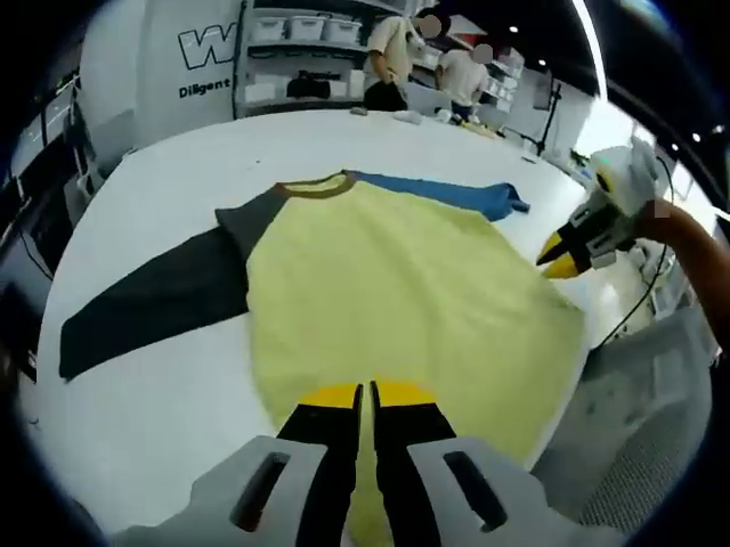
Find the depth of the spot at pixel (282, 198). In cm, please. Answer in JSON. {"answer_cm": 30.6}
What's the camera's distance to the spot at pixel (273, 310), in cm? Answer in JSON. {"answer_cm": 19.0}
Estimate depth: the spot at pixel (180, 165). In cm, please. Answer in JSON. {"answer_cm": 38.7}
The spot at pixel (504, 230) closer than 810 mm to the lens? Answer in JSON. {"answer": true}
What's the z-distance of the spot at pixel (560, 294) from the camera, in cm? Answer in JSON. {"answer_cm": 26.6}
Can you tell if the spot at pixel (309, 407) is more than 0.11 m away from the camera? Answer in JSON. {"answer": false}
